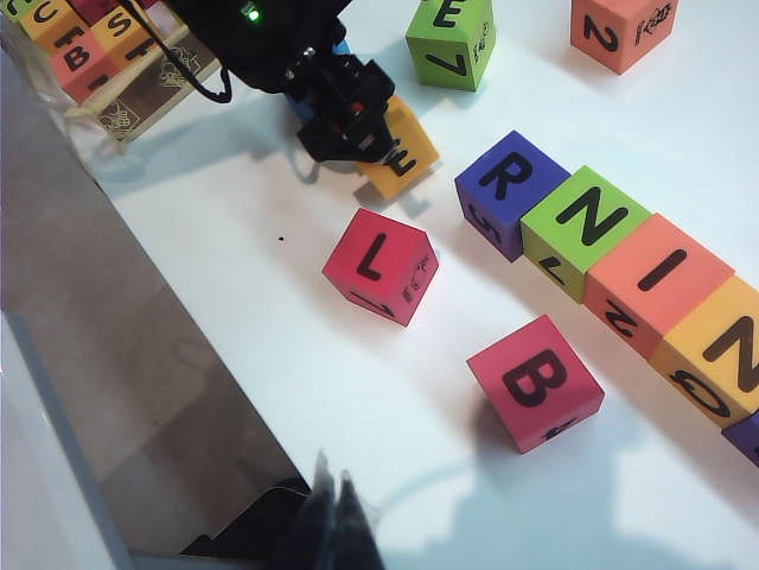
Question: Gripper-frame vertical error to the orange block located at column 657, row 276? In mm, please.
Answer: 64 mm down.

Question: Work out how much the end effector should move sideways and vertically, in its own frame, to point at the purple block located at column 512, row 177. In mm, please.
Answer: 81 mm right and 36 mm down.

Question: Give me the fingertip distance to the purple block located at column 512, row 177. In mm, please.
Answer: 270 mm.

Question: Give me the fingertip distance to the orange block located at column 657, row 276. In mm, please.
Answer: 245 mm.

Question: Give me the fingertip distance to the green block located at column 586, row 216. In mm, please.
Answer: 256 mm.

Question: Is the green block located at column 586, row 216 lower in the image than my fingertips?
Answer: No.

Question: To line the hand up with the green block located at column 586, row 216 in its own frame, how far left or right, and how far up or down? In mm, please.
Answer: 118 mm right and 47 mm down.

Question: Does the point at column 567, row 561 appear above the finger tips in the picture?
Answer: No.

